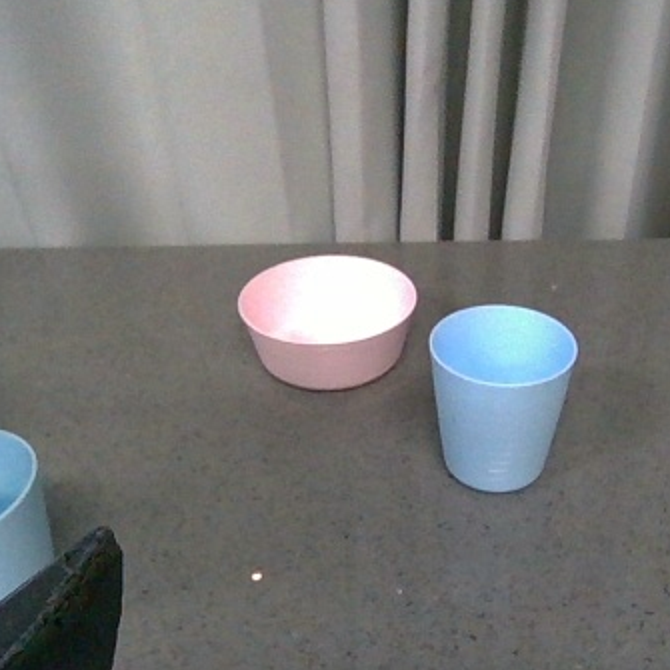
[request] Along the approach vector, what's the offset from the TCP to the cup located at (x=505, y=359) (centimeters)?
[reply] 32.1 centimeters
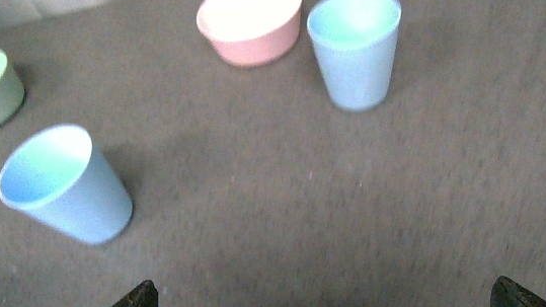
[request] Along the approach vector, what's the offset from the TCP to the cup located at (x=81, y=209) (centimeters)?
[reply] 18.0 centimeters
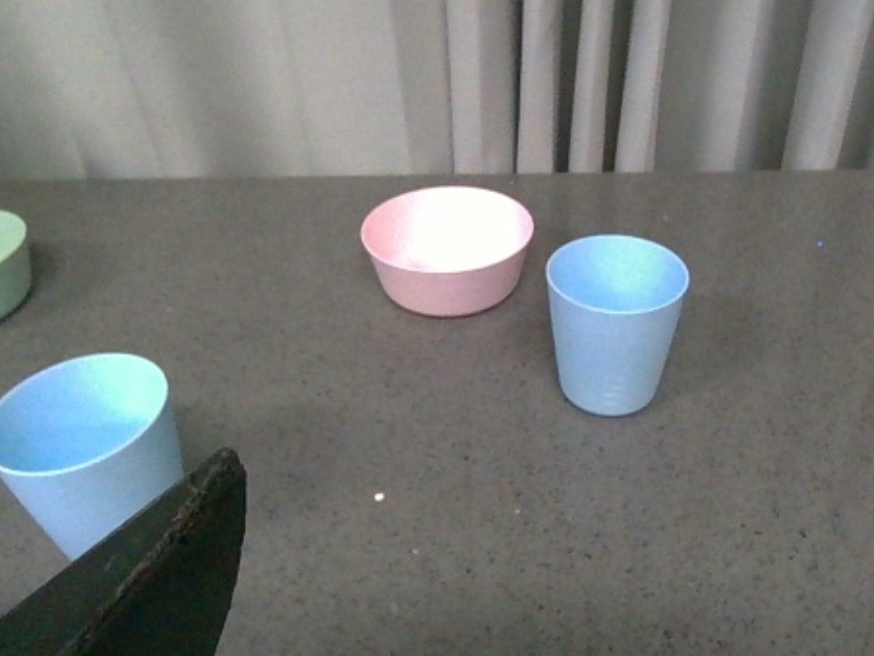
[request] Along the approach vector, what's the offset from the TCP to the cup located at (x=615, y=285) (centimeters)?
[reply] 32.1 centimeters
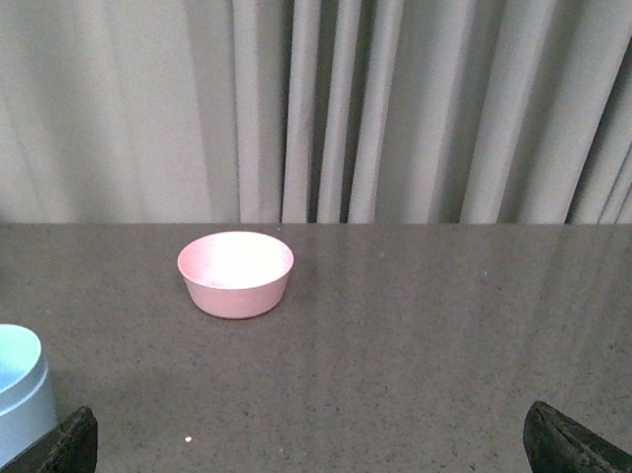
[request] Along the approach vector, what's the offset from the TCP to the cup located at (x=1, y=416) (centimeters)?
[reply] 15.4 centimeters
